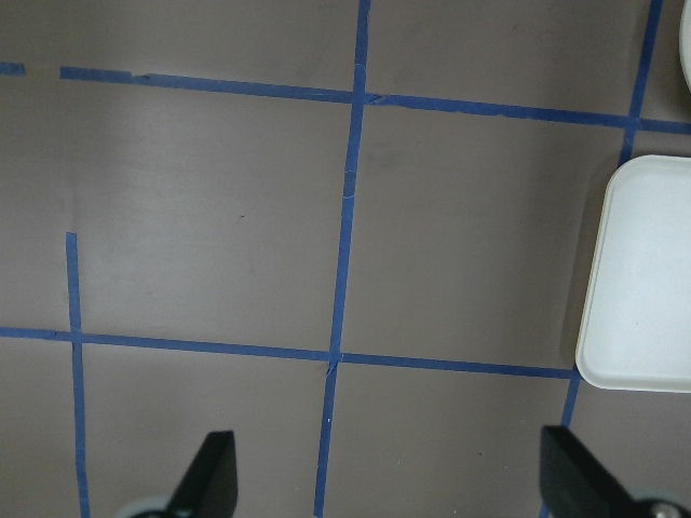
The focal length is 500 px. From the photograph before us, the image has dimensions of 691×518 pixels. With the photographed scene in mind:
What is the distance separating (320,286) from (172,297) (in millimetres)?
139

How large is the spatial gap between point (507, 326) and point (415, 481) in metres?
0.194

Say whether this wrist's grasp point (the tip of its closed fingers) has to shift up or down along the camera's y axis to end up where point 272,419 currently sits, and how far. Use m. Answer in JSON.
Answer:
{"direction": "down", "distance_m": 0.102}

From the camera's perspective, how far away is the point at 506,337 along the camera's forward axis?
48.2 centimetres

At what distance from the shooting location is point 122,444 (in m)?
0.512

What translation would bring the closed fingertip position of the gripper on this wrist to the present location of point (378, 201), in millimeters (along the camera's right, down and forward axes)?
(16, -111, 286)

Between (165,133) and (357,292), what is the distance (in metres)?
0.220

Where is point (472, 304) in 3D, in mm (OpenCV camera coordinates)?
(118, 42, 473)

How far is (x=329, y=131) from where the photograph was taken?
430 millimetres

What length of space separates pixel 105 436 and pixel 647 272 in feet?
1.811

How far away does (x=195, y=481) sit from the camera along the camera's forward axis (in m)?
0.118

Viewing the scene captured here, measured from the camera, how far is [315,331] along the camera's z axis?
0.479 metres

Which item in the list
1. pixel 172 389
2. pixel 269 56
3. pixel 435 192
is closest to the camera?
pixel 269 56

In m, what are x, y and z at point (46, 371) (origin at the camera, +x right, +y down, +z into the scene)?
(-0.293, 0.109, 0.488)

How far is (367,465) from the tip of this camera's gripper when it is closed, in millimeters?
392

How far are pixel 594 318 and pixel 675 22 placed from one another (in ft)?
0.859

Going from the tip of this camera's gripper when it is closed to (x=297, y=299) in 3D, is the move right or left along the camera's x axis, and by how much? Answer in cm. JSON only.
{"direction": "left", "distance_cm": 5.9}

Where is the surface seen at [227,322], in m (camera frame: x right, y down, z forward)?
(-0.114, 0.058, 0.476)

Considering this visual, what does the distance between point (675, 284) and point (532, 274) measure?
134 millimetres

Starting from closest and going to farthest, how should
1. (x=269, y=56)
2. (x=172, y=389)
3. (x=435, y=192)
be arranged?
(x=269, y=56) < (x=435, y=192) < (x=172, y=389)

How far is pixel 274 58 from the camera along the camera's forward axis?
1.358 feet

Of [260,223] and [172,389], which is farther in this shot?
[172,389]

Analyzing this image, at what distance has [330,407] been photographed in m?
0.501

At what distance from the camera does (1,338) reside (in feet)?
1.570

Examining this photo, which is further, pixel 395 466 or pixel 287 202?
pixel 395 466

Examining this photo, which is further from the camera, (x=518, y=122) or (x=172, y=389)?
(x=172, y=389)

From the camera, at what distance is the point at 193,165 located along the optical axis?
0.437 meters
